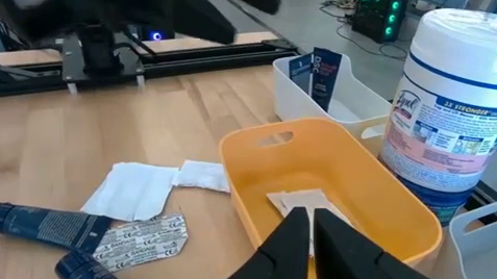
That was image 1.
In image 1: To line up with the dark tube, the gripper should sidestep right.
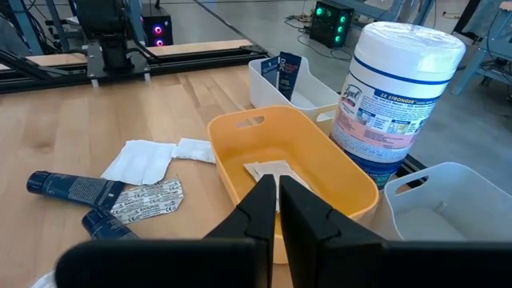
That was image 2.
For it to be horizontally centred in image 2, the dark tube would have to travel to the right.
